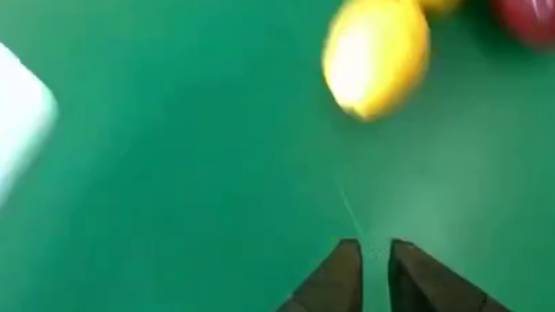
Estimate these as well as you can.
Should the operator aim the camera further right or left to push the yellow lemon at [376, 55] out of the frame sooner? left
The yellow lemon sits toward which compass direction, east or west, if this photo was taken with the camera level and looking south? west
